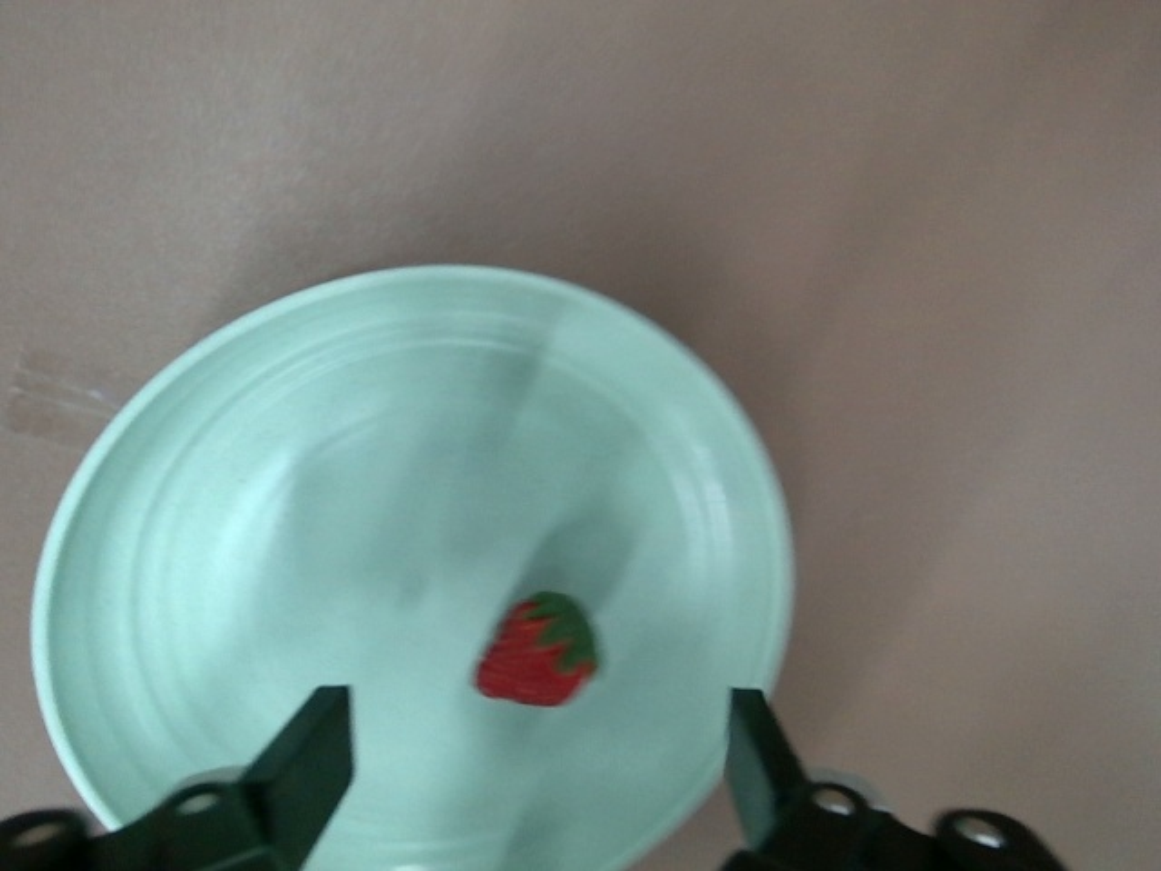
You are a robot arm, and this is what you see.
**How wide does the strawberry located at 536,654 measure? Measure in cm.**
around 3.1 cm

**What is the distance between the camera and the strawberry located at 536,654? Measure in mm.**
around 194 mm

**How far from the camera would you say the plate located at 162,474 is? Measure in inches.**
around 6.9 in

